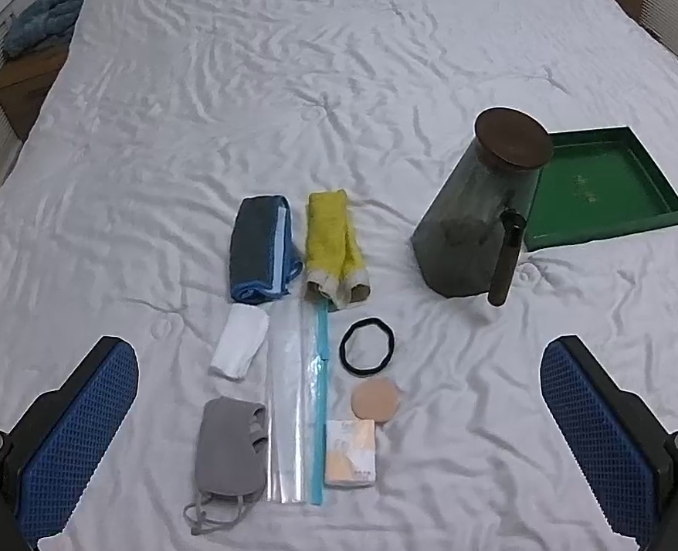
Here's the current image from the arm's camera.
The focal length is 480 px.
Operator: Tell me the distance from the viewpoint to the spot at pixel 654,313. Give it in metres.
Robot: Around 0.540 m.
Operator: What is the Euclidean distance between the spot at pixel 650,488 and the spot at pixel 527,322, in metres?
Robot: Estimated: 0.526 m.
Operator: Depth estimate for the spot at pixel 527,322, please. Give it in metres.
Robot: Roughly 0.559 m from the viewpoint.
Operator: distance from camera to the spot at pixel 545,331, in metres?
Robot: It's 0.551 m away.
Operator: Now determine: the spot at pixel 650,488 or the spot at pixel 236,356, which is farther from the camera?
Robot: The spot at pixel 236,356 is more distant.
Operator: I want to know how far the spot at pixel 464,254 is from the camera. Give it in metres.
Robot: It's 0.547 m away.
